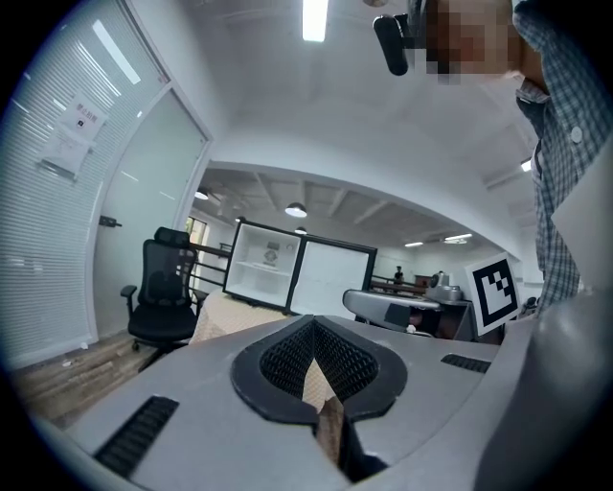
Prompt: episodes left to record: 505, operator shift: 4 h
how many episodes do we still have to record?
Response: There are 505 episodes left to record.

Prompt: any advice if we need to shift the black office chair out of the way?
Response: Push it slowly by the backrest or an armrest so it rolls on its base, rather than trying to lift it.

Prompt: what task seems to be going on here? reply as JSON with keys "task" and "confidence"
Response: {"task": "unclear, a person is standing close to the gripper and nothing is clearly being grasped", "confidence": "low"}

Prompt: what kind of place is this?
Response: It looks like an indoor office or lab space with white walls and a frosted or striped glass partition on the left.

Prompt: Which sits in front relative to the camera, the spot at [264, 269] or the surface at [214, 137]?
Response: Depth-wise, of the spot at [264, 269] and the surface at [214, 137], the nearer is the spot at [264, 269].

